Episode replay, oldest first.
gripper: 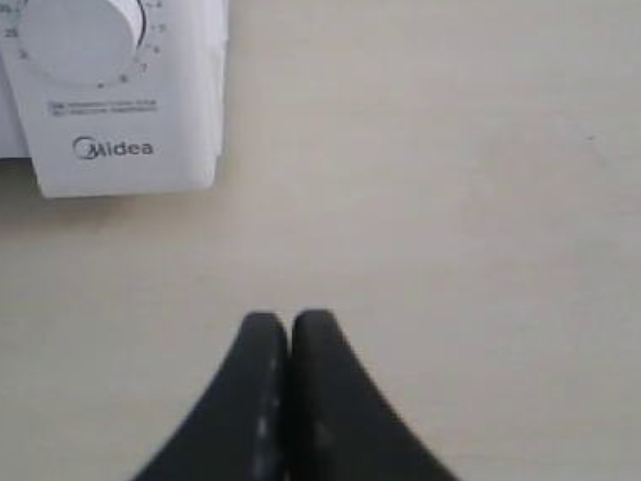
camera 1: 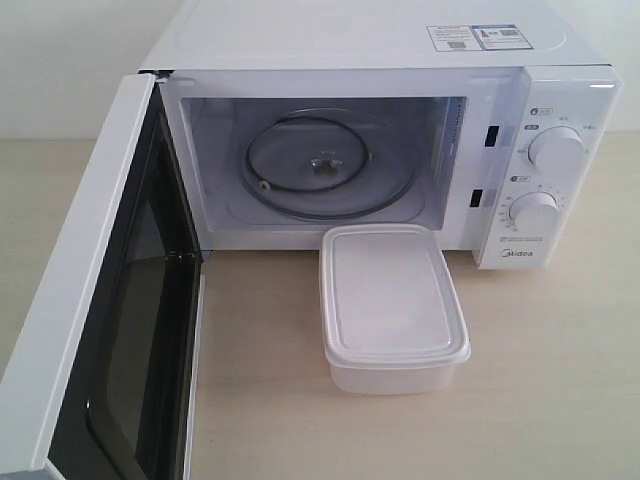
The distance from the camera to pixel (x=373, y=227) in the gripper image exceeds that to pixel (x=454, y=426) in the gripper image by 3.1in.
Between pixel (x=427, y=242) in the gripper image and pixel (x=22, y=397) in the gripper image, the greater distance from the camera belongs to pixel (x=427, y=242) in the gripper image.
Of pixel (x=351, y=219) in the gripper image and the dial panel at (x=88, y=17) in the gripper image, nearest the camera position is the dial panel at (x=88, y=17) in the gripper image.
